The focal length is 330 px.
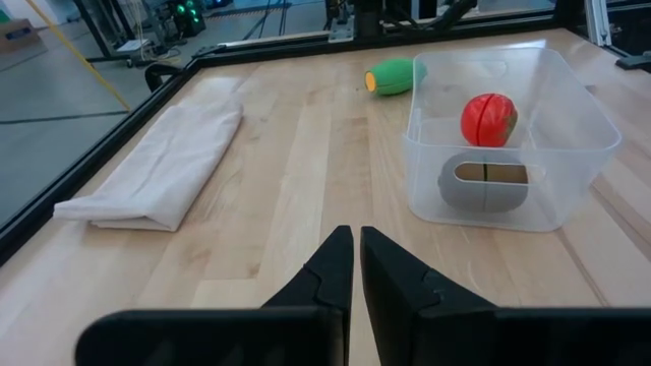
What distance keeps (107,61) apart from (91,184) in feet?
13.870

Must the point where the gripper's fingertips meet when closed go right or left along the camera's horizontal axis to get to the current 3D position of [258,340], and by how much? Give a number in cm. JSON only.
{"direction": "left", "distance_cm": 1.8}

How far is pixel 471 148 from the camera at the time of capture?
219 millimetres

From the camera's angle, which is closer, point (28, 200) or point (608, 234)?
point (608, 234)

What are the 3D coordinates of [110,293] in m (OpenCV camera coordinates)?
(-0.177, 0.087, 0.265)

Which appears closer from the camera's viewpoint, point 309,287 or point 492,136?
point 309,287

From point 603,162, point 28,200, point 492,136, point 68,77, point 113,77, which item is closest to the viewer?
point 603,162

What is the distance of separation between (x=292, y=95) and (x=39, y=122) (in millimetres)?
3298

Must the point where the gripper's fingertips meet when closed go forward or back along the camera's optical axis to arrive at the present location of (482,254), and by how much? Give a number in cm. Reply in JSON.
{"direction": "forward", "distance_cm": 13.9}

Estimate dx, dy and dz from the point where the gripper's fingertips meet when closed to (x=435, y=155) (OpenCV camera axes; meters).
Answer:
(0.066, -0.041, 0.123)

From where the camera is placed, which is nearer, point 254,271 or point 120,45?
point 254,271

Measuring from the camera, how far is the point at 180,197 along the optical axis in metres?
0.331

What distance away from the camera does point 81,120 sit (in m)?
2.679

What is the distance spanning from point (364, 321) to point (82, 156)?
0.422 metres

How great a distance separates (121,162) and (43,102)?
3.776m

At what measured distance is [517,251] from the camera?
0.806 feet

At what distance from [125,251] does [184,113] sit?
0.241 m

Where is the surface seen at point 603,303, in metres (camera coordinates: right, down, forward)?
(0.175, 0.074, 0.208)

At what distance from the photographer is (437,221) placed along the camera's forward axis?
0.277 meters

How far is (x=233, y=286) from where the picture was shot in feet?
0.841

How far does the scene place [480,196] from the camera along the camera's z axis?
0.808 ft

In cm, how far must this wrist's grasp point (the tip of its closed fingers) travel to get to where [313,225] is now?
18.9

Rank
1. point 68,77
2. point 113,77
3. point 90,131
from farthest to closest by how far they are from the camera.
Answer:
point 68,77 > point 113,77 > point 90,131

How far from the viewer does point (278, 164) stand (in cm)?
37.7

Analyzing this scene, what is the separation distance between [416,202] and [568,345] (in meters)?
0.240

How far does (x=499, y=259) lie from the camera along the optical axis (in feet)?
0.795

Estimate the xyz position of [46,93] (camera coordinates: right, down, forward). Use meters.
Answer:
(-2.914, -0.968, 3.369)
